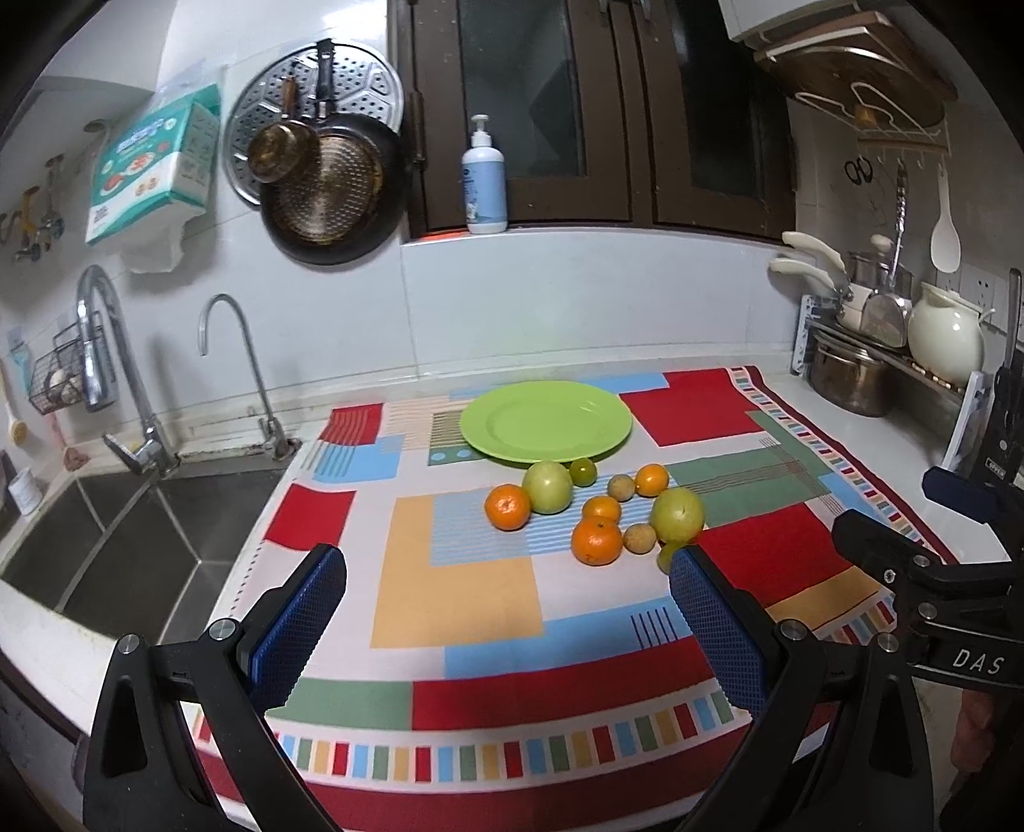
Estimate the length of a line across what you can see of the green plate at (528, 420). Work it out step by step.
True size ≈ 21.8 cm
Opposite edges: (459, 424), (631, 418)
Apparent size = √((631 - 459)² + (424 - 418)²) = 172 px
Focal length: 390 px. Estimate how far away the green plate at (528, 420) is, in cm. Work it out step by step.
Depth = focal length · true size / apparent size = 390 · 21.8 / 172 = 49.4 cm
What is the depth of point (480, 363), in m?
0.597
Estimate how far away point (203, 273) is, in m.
0.455
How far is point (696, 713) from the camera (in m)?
0.179
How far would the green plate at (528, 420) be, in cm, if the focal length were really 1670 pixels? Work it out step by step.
Depth = focal length · true size / apparent size = 1670 · 21.8 / 172 = 211.7 cm
